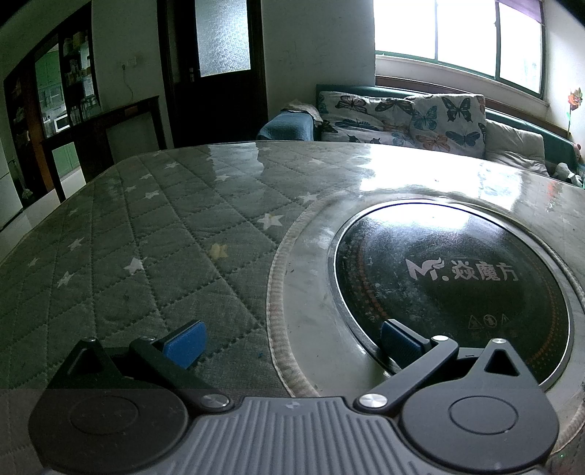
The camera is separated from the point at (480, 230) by 250 millimetres.
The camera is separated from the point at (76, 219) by 310 millimetres.
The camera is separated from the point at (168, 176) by 391 millimetres.
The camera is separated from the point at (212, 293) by 192 millimetres.
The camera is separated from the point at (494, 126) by 1343 millimetres.
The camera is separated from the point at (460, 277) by 198 millimetres.
